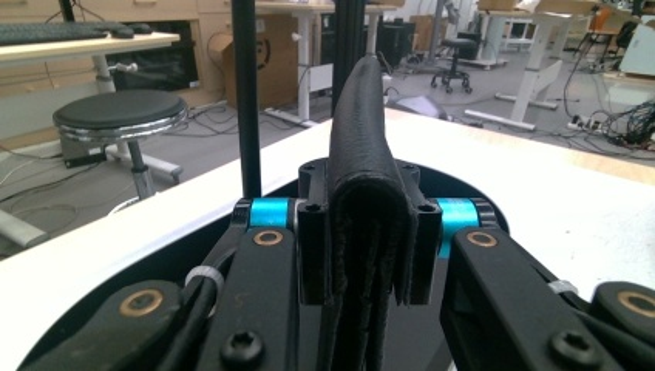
Prompt: Checking: how far is the surface at (391, 88) from my camera right now, in cm?
Response: about 315.5 centimeters

Prompt: The surface at (391, 173) or the surface at (603, 268), which one's closer?
Response: the surface at (391, 173)

Prompt: Which of these two is further from the camera: the surface at (366, 149), the surface at (536, 39)?
Response: the surface at (536, 39)

Prompt: Need depth of the surface at (291, 245) from the camera. (in cm)
Response: about 7.2 centimeters

